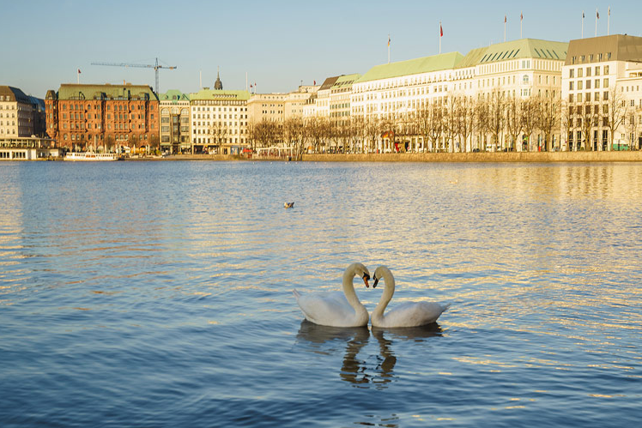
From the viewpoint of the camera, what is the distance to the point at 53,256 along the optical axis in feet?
81.0

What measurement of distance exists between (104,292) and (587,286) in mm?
11339

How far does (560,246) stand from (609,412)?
55.8ft

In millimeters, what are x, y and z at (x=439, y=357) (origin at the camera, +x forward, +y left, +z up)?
(12594, -1877, -2280)

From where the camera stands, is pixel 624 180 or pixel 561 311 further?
pixel 624 180

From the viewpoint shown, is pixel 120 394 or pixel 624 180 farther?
pixel 624 180

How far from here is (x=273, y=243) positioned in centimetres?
2801

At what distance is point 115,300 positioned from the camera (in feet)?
57.1

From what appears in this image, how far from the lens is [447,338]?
546 inches

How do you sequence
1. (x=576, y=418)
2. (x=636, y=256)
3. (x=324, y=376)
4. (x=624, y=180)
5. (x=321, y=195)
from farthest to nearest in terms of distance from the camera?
(x=624, y=180) → (x=321, y=195) → (x=636, y=256) → (x=324, y=376) → (x=576, y=418)

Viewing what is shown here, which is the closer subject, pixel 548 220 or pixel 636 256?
pixel 636 256

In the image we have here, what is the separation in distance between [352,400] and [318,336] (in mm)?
3578

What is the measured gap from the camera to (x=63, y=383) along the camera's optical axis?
36.6ft

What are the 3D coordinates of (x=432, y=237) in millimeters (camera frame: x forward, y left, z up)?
(29354, -4116, -859)

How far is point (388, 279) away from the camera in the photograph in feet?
46.7

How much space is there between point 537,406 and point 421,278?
9802mm

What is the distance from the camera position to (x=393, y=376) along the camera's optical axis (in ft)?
38.0

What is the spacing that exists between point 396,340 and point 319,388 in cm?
321

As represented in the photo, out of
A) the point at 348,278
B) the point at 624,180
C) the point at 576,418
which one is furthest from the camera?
the point at 624,180

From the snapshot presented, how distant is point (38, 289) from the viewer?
18.8m

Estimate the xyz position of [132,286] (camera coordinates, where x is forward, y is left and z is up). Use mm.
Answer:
(19129, 4568, -1769)

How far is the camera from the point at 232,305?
16797 millimetres

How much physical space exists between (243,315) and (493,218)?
23.5 meters
